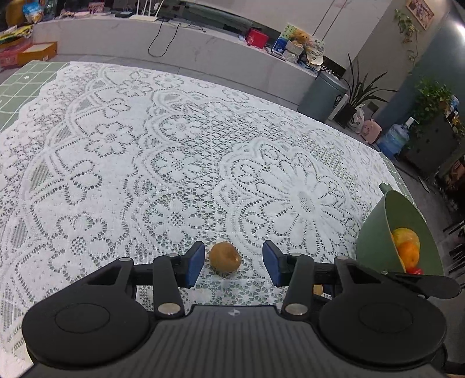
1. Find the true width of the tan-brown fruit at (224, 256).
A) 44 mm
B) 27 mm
B
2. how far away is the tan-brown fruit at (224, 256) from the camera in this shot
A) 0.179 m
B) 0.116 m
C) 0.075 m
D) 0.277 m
A
